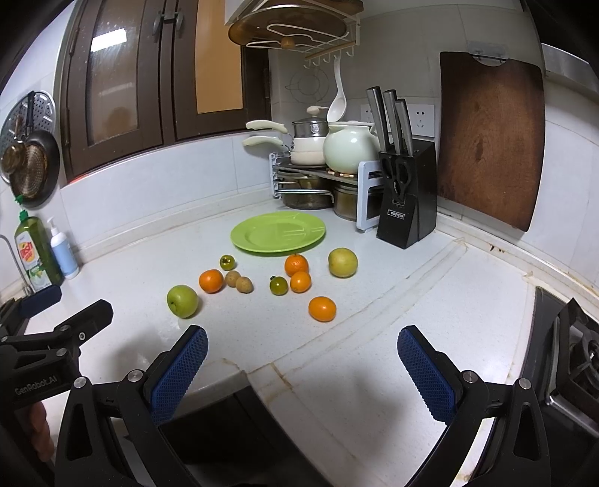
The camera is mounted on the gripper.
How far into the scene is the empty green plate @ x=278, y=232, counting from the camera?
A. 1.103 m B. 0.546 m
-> B.
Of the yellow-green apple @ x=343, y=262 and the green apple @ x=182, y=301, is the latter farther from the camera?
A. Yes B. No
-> B.
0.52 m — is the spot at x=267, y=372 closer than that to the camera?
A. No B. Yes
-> B.
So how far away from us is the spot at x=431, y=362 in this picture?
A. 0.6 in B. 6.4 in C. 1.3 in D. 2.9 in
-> D.
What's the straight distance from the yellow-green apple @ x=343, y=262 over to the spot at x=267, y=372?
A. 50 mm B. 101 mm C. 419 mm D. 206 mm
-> D.
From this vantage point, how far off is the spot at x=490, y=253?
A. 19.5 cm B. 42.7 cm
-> B.
